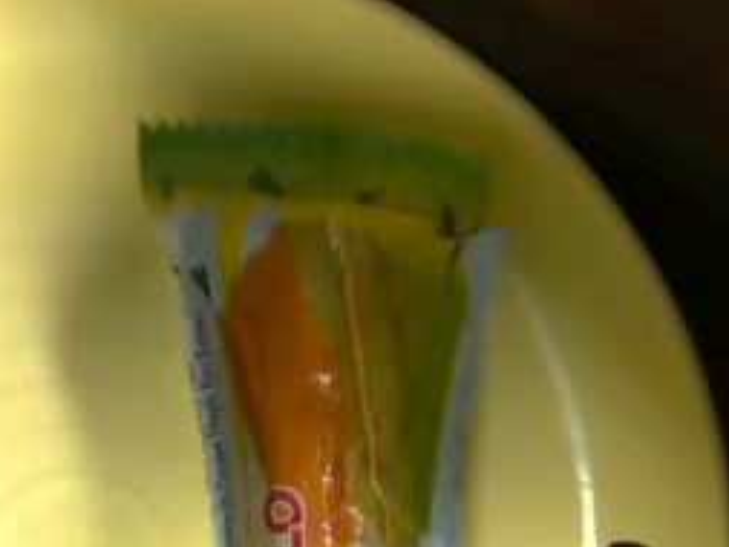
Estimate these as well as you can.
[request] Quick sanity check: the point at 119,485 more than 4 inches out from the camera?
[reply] yes
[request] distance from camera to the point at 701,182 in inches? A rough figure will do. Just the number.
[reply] 6
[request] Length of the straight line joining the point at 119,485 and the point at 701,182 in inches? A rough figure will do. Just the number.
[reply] 4
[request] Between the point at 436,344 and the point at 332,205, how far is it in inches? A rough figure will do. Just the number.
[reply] 1
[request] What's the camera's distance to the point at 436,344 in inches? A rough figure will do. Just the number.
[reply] 5
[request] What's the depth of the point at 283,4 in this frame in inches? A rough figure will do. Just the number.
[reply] 5
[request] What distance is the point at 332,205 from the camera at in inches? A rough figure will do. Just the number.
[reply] 5
